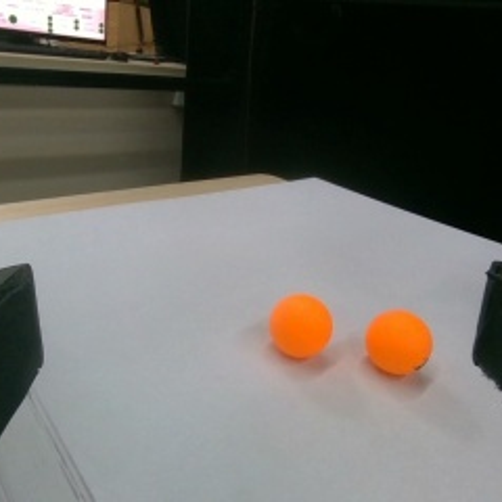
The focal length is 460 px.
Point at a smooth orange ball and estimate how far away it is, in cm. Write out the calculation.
Position in the image: (302, 325)
Edge pixels: (301, 293), (301, 358)
Apparent span = 358 - 293 = 65 px
Actual span ~ 4.0 cm
Distance = focal length * actual span / apparent span = 460 * 4.0 / 65 = 28.3 cm
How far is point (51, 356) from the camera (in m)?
0.265
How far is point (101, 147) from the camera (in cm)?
168.9
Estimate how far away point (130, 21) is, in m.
1.982
